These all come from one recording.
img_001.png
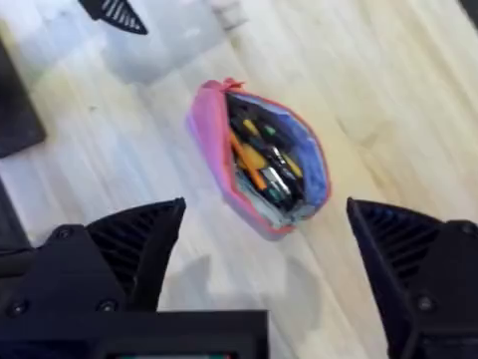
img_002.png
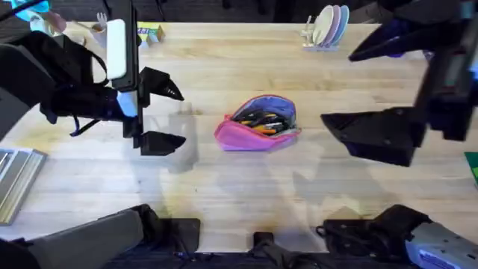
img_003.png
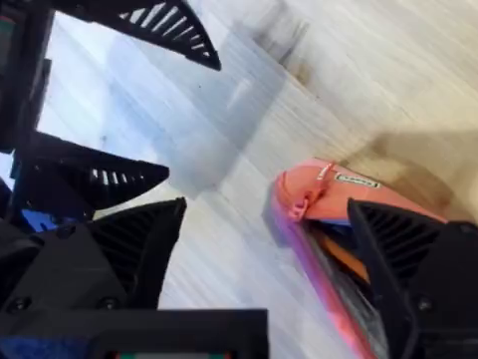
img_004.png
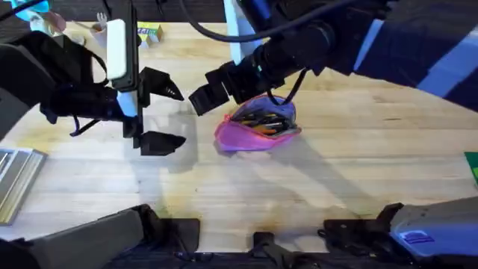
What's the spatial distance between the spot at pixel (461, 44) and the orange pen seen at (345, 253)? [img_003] about 199 mm
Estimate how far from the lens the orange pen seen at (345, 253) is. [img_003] about 293 mm
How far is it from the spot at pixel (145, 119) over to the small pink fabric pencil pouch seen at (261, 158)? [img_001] about 172 mm
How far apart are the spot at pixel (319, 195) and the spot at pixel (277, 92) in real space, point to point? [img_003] about 134 mm
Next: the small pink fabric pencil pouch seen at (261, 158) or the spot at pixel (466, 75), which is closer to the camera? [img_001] the small pink fabric pencil pouch seen at (261, 158)
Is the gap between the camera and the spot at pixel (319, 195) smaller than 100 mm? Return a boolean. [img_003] false
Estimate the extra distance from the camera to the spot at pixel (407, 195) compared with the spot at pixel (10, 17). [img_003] about 136 mm
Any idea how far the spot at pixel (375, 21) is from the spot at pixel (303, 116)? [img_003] about 105 mm
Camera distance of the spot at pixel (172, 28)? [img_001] about 548 mm
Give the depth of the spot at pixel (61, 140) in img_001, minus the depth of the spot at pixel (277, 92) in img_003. 146 mm
